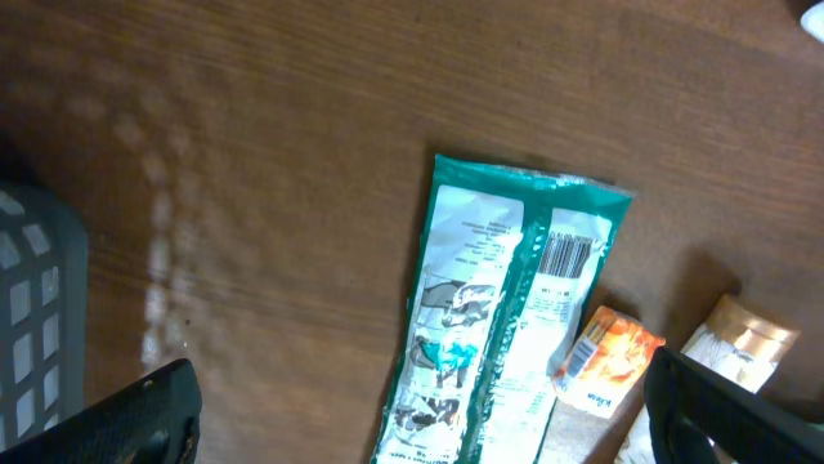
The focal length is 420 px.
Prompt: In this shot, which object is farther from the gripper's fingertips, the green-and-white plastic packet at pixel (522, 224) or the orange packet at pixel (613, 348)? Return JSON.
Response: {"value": "orange packet"}

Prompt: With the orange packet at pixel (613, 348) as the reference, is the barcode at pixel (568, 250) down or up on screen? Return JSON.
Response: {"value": "up"}

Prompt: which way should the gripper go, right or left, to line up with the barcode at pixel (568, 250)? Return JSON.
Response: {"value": "right"}

